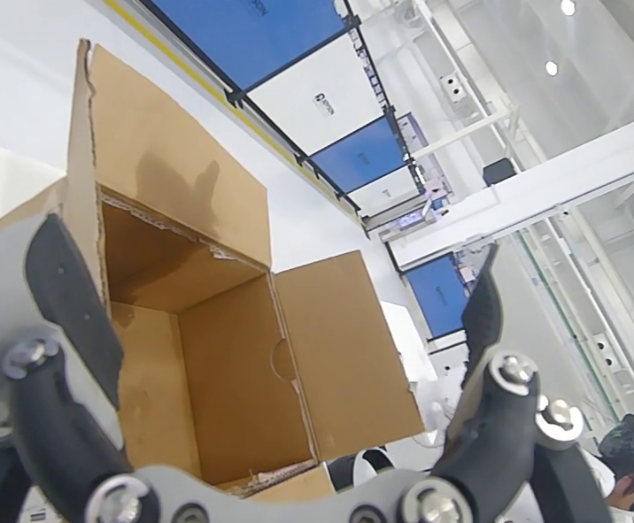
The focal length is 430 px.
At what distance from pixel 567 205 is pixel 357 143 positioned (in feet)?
10.422

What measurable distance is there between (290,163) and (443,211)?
3168 mm

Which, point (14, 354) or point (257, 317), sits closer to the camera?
point (14, 354)

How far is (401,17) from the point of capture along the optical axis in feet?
22.034

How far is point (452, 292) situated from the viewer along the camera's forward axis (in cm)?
666.1

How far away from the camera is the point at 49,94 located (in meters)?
1.414

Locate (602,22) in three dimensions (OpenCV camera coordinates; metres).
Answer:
(3.672, -3.061, 5.333)

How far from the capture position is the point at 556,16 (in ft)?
19.161

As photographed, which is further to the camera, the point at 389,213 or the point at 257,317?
the point at 389,213

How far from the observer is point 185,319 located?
0.575m

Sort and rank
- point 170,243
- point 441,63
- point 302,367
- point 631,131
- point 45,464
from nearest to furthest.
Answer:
point 45,464, point 170,243, point 302,367, point 631,131, point 441,63

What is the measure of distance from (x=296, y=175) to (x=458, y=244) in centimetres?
313.9

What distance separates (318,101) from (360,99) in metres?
0.442

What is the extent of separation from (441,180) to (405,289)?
5.752ft

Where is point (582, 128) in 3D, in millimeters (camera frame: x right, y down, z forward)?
(3945, -1980, 6415)

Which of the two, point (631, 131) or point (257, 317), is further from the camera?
point (631, 131)

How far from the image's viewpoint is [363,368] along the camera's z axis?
1.665ft

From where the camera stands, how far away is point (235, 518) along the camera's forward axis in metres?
0.062

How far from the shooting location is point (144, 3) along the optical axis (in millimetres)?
2202

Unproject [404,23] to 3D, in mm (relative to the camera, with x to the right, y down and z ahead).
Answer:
(1434, -3890, 6731)

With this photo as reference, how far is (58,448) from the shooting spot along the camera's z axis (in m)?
0.067

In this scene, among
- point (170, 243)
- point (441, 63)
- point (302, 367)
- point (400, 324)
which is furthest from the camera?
point (441, 63)

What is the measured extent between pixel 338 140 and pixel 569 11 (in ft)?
13.520
